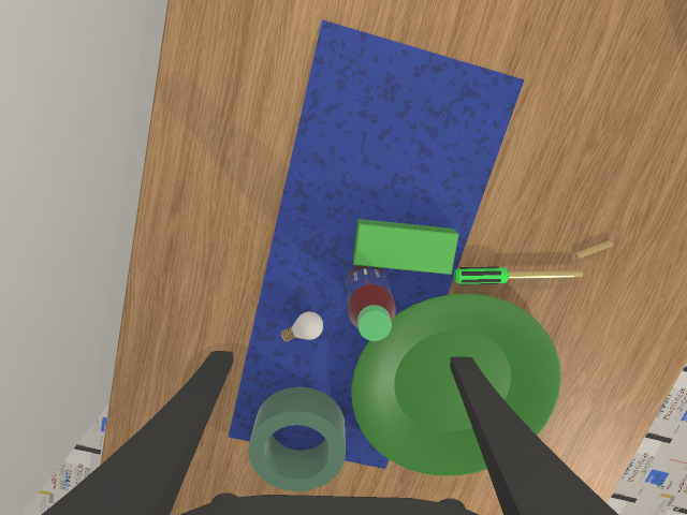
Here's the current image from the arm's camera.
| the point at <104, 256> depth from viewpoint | 1024 mm. |
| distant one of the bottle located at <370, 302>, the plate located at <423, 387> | The plate. |
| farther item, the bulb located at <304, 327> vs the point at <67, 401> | The point at <67, 401>. |
